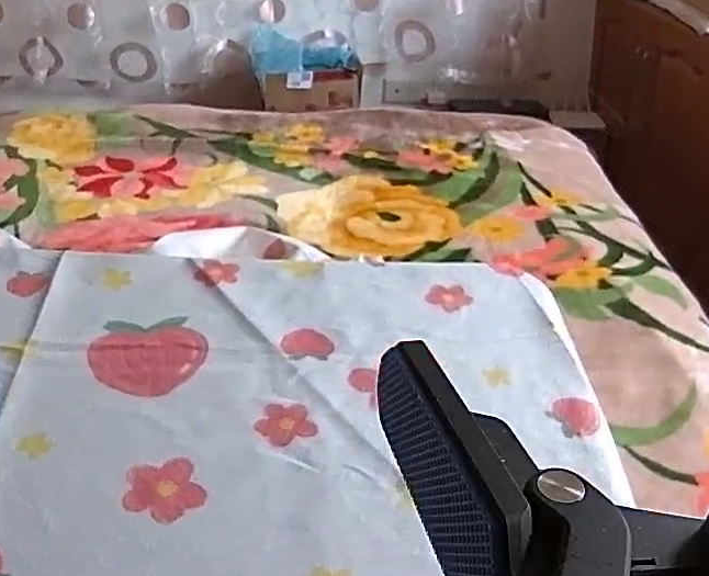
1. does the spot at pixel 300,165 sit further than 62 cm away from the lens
yes
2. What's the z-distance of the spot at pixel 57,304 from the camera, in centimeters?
44
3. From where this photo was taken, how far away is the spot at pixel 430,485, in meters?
0.10
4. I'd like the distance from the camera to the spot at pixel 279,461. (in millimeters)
348
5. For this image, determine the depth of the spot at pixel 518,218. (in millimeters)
1128
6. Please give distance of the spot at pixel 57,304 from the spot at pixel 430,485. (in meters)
0.40
